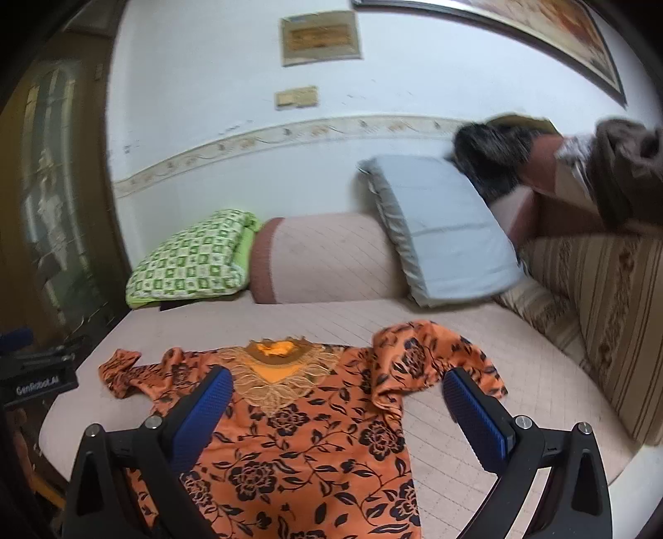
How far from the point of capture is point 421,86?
2.388 feet

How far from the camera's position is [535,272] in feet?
2.067

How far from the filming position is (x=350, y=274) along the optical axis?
30.54 inches

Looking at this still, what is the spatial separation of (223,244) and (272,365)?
473 millimetres

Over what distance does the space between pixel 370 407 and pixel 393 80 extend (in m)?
1.095

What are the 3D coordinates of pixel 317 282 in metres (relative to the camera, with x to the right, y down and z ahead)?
(-0.052, -0.024, 0.790)

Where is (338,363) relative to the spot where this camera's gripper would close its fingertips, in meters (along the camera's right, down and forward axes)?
(0.008, 0.118, 0.398)

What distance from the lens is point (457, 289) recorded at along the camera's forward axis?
2.027 ft

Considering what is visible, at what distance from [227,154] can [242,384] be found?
0.915 metres

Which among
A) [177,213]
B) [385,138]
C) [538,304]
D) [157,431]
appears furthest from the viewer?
[177,213]

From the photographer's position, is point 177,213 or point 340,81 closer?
point 340,81

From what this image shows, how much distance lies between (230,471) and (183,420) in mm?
339

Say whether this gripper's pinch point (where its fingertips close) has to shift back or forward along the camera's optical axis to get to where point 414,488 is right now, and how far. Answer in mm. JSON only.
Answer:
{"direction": "forward", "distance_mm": 143}

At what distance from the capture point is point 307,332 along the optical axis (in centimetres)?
66.0

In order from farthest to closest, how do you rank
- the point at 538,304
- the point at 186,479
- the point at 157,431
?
the point at 538,304
the point at 186,479
the point at 157,431

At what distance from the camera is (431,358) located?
47.8cm

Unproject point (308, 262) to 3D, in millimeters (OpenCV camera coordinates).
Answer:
(-80, -86, 784)

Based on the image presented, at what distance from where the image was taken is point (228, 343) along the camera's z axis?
2.029 ft

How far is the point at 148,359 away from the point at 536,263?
120.1 centimetres

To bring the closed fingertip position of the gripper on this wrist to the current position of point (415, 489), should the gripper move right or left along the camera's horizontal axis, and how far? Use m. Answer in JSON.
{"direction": "right", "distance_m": 0.119}

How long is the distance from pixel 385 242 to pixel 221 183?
29.19 inches

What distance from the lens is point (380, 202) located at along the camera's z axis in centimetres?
78.6

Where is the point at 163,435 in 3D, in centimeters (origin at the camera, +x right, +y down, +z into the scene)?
(-5.8, 4.9, 6.2)

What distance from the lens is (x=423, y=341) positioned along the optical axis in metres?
0.472

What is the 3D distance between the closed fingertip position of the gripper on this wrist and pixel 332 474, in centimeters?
28.8

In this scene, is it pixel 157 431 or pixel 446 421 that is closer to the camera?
pixel 157 431

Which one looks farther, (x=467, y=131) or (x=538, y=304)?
(x=467, y=131)
